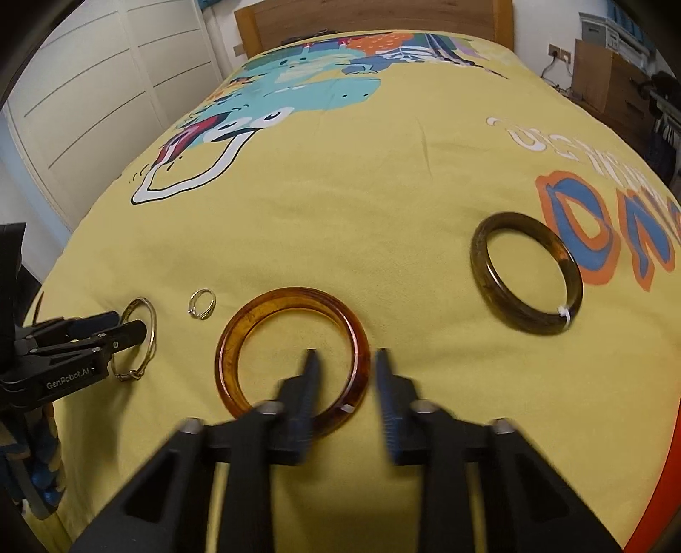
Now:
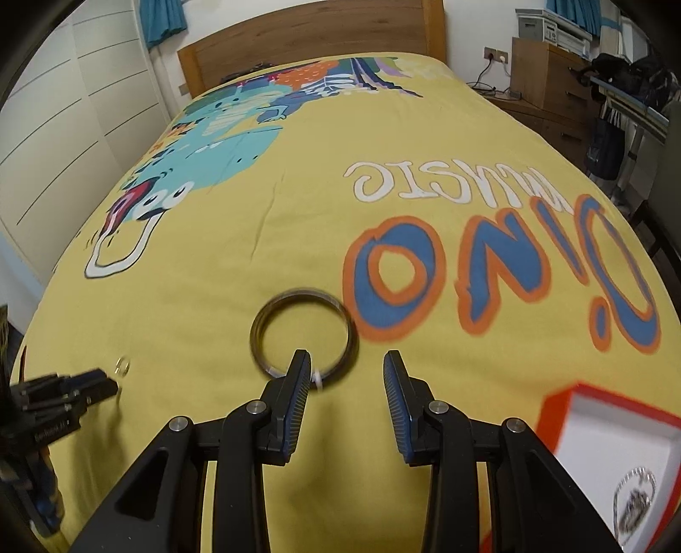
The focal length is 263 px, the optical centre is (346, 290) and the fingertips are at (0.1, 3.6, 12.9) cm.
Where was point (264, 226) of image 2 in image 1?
[429, 149]
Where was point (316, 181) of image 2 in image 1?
[460, 122]
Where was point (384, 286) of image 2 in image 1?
[582, 231]
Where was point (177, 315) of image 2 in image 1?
[318, 229]
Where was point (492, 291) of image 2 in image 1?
[647, 255]
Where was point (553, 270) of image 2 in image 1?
[675, 249]
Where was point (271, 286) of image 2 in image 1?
[476, 208]
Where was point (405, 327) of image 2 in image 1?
[607, 273]
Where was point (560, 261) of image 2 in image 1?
[676, 243]
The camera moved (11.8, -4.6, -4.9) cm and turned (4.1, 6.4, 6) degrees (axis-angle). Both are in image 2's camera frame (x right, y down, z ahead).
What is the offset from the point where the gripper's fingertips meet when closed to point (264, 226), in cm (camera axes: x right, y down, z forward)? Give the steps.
Same point in image 1: (429, 149)
Lens distortion: too large to triangulate
Depth ≈ 25.5 cm
Right of the camera ≈ -8.4 cm
Down from the camera ≈ -6.5 cm
From the fingertips = (right, down, depth) - fingertips = (-8.4, -6.5, 25.5) - (0.1, 3.6, 12.9) = (-8.5, -10.1, 12.6) cm
Between the fingers? no
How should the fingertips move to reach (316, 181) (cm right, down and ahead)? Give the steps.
Same point in image 1: (460, 122)
Lens distortion: too large to triangulate
Depth ≈ 29.9 cm
Right of the camera ≈ -3.7 cm
Down from the camera ≈ -13.3 cm
From the fingertips = (right, down, depth) - fingertips = (-3.7, -13.3, 29.9) - (0.1, 3.6, 12.9) = (-3.8, -16.9, 17.0) cm
Between the fingers? no
